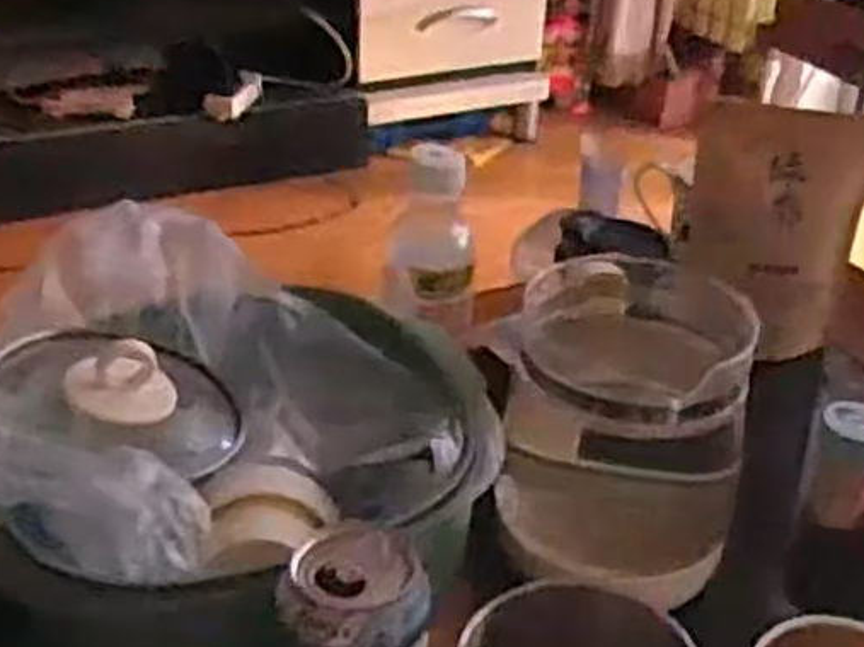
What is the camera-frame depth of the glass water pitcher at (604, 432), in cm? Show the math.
Edges: (658, 260), (658, 611)
Physical span across the line of sight: about 21.5 cm
Span in the image = 611 - 260 = 351 px
Focal length: about 1190 px
Distance from the camera = focal length * physical span / span in the image = 1190 * 21.5 / 351 = 72.9 cm
